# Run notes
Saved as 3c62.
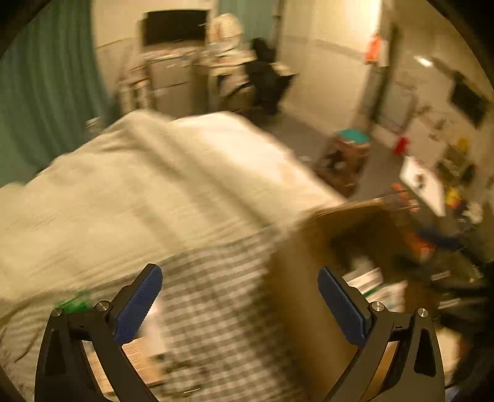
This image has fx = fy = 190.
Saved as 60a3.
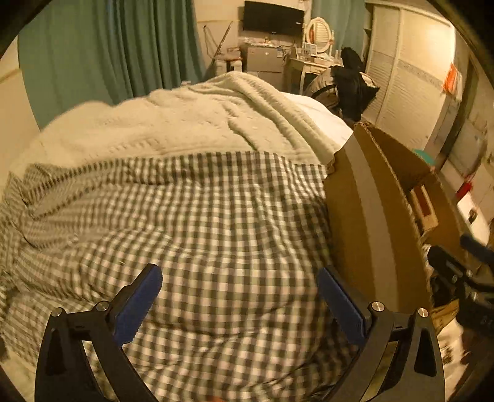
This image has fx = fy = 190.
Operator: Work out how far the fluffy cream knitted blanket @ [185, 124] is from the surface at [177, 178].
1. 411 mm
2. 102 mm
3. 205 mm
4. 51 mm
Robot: 3
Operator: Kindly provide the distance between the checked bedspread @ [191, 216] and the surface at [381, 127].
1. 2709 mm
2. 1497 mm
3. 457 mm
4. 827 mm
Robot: 1
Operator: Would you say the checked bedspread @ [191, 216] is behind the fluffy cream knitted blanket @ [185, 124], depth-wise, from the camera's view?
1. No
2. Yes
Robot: 1
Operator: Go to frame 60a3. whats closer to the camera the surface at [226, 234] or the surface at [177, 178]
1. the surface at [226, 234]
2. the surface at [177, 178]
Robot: 1
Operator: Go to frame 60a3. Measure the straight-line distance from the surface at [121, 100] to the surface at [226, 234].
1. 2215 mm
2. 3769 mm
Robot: 1
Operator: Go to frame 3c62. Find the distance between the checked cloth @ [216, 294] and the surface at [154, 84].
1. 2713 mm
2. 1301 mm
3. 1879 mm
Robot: 3
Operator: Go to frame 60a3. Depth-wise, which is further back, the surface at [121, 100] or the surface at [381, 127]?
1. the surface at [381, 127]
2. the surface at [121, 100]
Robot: 1
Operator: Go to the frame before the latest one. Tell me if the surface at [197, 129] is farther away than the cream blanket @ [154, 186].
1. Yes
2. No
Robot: 1
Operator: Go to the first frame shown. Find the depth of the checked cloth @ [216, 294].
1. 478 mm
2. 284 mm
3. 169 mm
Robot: 2
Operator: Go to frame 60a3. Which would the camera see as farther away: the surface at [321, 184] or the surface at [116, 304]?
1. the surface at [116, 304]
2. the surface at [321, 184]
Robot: 2
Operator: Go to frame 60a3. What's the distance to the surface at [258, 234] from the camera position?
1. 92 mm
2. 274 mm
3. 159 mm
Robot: 2
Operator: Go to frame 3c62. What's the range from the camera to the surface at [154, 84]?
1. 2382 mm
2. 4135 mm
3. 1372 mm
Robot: 3
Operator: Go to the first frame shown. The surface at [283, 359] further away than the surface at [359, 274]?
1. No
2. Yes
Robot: 1
